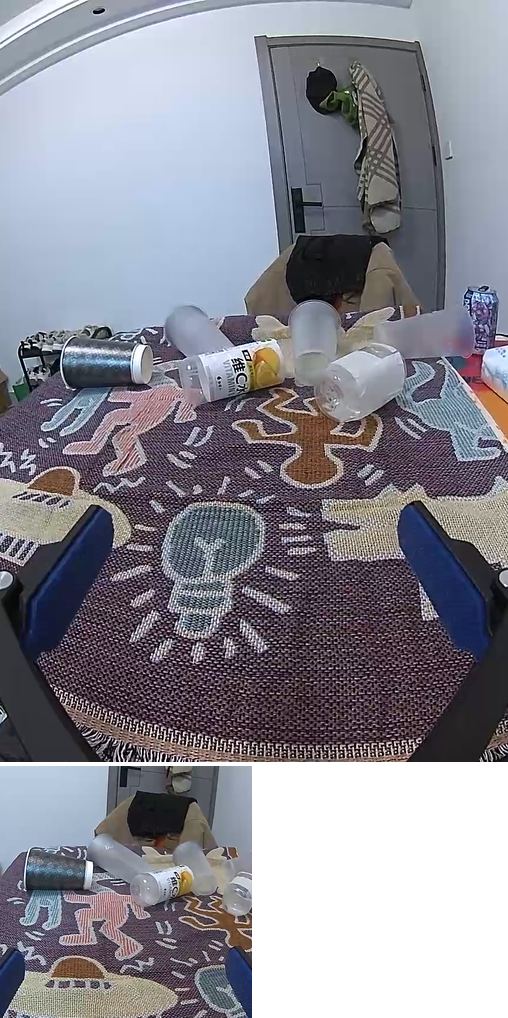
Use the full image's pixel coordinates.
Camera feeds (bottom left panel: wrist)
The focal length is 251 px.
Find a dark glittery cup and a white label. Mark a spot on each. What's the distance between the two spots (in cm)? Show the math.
Dark glittery cup: at (58, 873), depth ≈ 48.1 cm
White label: at (249, 883), depth ≈ 45.9 cm
Difference across the image ≈ 38.2 cm
Depth difference = 48.1 - 45.9 = 2.2 cm
Straight-line distance = sqrt(difference across the image^2 + depth difference^2) = sqrt(38.2^2 + 2.2^2) = 38.3 cm
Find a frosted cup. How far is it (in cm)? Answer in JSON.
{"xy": [117, 858], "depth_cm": 58.2}
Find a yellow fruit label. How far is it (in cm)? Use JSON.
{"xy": [165, 885], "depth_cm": 46.3}
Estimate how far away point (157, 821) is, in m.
1.17
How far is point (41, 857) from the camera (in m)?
0.48
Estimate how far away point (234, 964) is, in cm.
10.2
